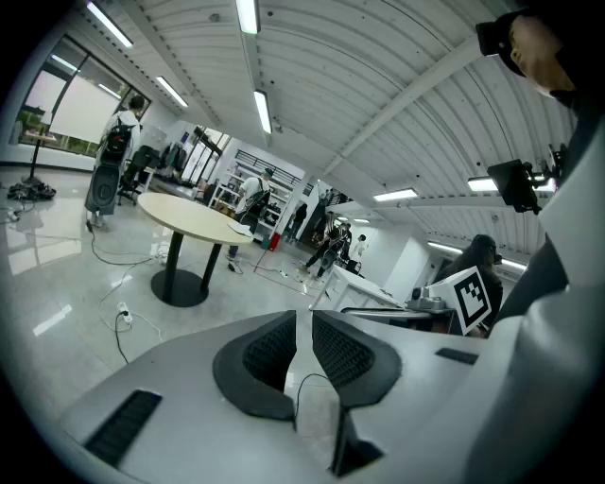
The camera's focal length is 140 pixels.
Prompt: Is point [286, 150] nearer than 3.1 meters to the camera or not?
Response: No.

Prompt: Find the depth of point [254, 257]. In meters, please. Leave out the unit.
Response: 2.849

